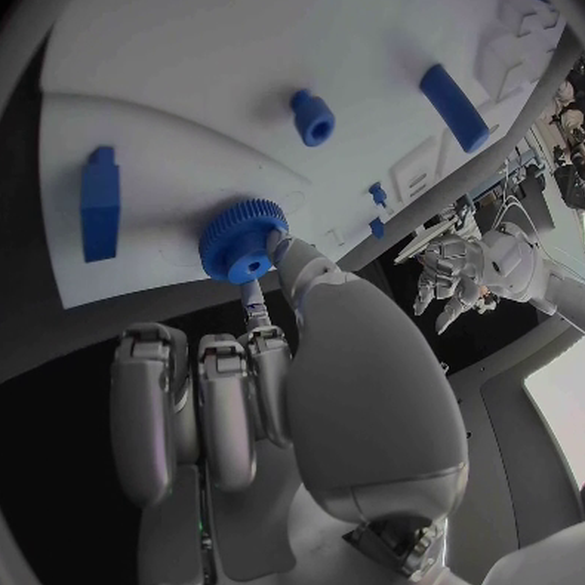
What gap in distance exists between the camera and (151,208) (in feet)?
0.259

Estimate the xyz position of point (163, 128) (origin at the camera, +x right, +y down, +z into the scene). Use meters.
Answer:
(-0.046, -0.047, 0.054)

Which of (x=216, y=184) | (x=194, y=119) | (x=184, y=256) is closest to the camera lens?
(x=194, y=119)

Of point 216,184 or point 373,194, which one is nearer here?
point 216,184

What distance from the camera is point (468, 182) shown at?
14.16 inches

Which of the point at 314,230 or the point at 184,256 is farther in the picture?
the point at 314,230

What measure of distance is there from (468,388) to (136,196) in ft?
11.206

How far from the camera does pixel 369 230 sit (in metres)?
0.309

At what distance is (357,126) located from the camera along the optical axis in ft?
0.325

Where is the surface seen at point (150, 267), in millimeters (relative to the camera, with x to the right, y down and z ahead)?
(-92, -15, 112)

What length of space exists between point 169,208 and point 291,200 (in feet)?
0.267

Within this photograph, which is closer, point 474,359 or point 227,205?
point 227,205

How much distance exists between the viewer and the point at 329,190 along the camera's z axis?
5.96 inches

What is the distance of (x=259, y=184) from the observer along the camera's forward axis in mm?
109

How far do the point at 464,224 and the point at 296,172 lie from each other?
5.304ft

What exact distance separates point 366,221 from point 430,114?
6.27 inches

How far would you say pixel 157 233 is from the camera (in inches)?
3.70

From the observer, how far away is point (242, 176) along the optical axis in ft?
0.320

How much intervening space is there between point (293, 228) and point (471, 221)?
64.17 inches

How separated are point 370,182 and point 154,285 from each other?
196mm

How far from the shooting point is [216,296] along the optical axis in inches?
9.43

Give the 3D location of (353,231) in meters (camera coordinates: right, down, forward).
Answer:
(0.086, -0.070, 0.274)

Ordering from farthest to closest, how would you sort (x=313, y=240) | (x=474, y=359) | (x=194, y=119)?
(x=474, y=359), (x=313, y=240), (x=194, y=119)
